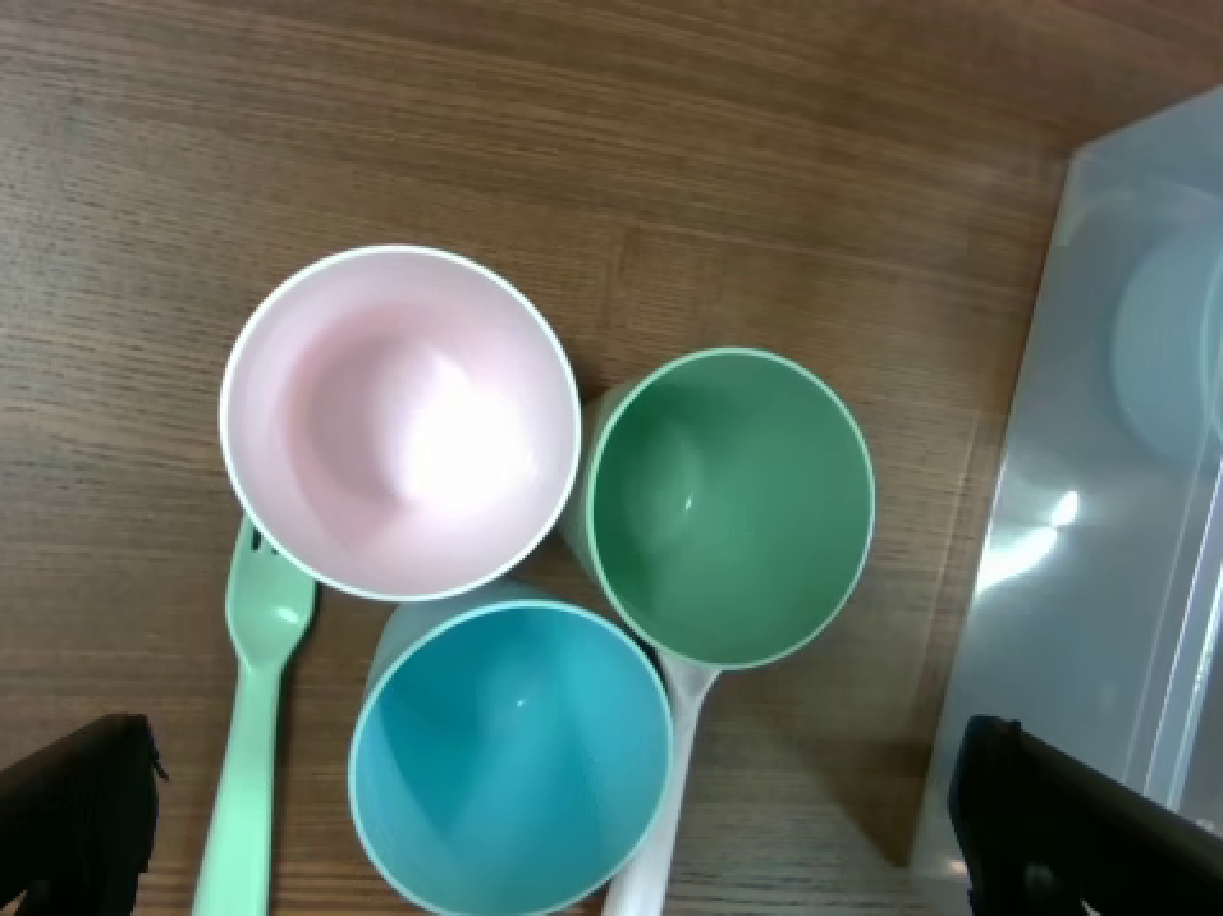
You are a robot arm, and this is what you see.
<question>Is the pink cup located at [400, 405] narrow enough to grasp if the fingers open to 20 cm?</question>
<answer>yes</answer>
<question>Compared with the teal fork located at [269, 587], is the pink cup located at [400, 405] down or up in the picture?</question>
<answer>up</answer>
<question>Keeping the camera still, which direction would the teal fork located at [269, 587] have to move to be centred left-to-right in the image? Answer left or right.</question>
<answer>right</answer>
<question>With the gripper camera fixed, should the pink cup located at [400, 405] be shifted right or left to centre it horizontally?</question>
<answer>right</answer>
